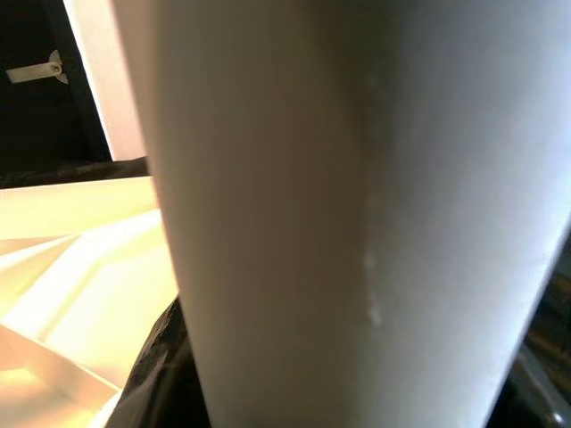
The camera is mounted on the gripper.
Q1. Distance of the spot at pixel column 169, row 357 relative to the leg at pixel column 356, row 179? No need to be exact.
A1. Approximately 4cm.

Q2. In this picture, how far from the camera is the leg at pixel column 356, row 179? No need to be exact.
A2. Approximately 5cm.

Q3. Report the depth value at the spot at pixel column 371, row 114. No need to be exact.
A3. Approximately 4cm.

